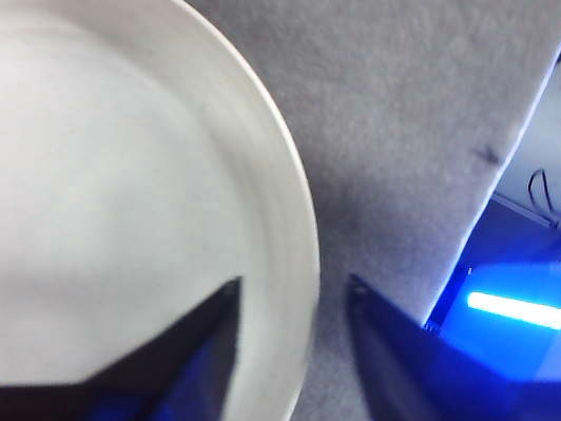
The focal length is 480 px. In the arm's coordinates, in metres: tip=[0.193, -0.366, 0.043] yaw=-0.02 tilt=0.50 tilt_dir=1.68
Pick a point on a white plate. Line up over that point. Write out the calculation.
White plate: pixel (129, 177)
Going straight down, the gripper lands at: (299, 287)
Gap right in the picture ≈ -0.060 m
Gap up in the picture ≈ 0.038 m
Picture right, in the arm's axes = (cos(yaw), sin(yaw)) = (cos(-0.02), sin(-0.02)) = (1.000, -0.020)
Picture up, in the arm's axes = (-sin(yaw), cos(yaw)) = (0.020, 1.000)
Move = gap right * picture right + gap up * picture up = -0.060 * (1.000, -0.020) + 0.038 * (0.020, 1.000) = (-0.059, 0.039) m
New position = tip + move = (0.193, -0.366) + (-0.059, 0.039) = (0.134, -0.327) m
Distance to move = sqrt((-0.059)^2 + 0.039^2) = 0.071 m
Lined up before moving (within 0.02 m)? 0.071 >= 0.02, so no
